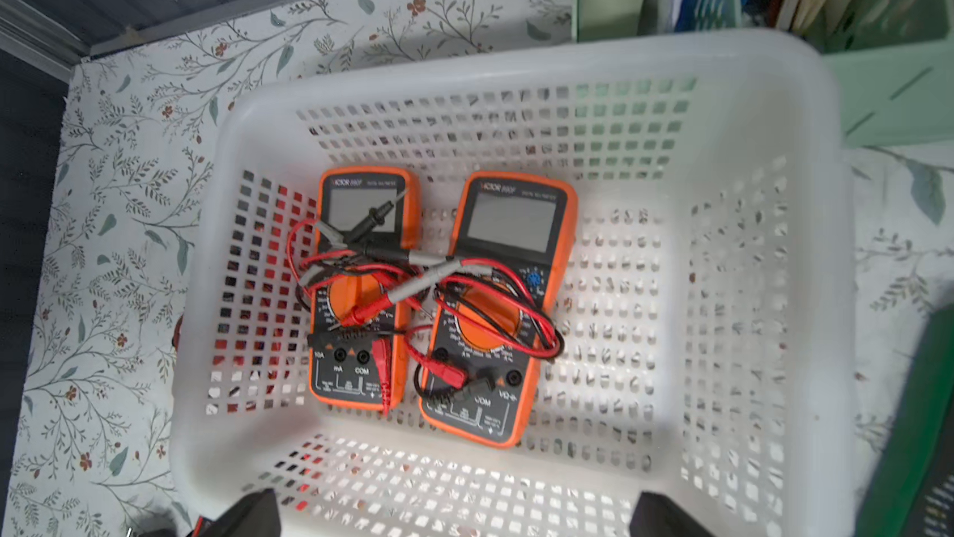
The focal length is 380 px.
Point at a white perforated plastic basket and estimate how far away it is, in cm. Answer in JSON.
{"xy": [696, 398], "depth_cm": 23.6}
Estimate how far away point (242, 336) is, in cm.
28.6
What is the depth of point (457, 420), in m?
0.264
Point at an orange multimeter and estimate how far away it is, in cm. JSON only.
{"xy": [515, 226], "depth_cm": 26.5}
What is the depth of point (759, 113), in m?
0.194
